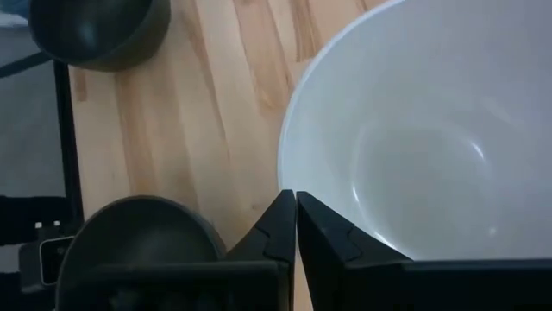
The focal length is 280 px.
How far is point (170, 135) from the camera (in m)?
0.322
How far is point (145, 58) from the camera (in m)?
0.313
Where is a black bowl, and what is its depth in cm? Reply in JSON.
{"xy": [100, 34], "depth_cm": 33.7}
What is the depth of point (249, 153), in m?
0.301
